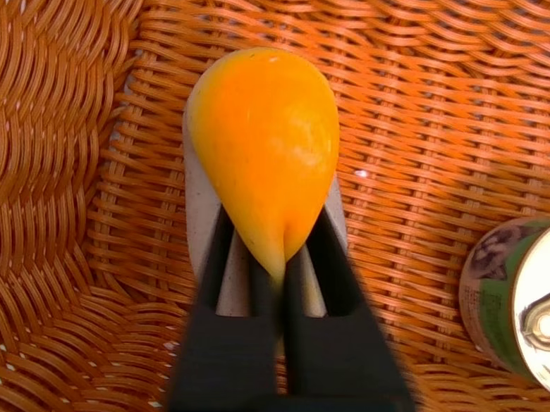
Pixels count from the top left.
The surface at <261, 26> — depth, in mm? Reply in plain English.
The surface at <261, 26> is at a depth of 175 mm.
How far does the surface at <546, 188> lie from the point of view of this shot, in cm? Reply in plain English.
In this image, the depth of the surface at <546, 188> is roughly 19.8 cm.
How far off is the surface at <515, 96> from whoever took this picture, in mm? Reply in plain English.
Looking through the camera, the surface at <515, 96> is about 197 mm away.
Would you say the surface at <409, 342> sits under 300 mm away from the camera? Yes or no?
Yes
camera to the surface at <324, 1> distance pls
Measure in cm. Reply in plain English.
Looking through the camera, the surface at <324, 1> is about 17.1 cm away.
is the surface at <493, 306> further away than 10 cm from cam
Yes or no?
Yes
